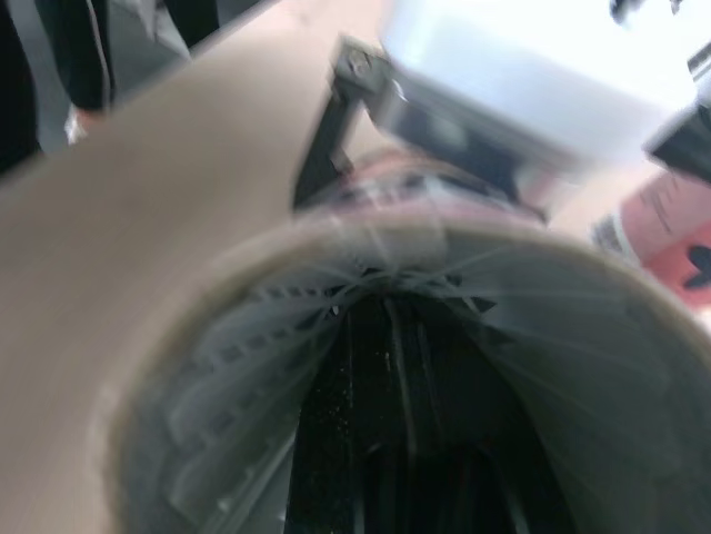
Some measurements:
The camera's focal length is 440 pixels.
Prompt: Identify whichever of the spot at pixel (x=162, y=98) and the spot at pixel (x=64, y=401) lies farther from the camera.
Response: The spot at pixel (x=162, y=98).

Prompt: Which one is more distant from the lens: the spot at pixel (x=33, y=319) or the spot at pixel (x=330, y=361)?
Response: The spot at pixel (x=33, y=319).

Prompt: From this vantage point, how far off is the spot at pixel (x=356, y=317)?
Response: Approx. 2.9 inches.

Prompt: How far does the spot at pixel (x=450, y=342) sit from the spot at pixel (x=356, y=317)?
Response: Approx. 0.6 inches.

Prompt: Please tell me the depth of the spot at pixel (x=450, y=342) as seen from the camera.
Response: Approx. 2.7 inches.

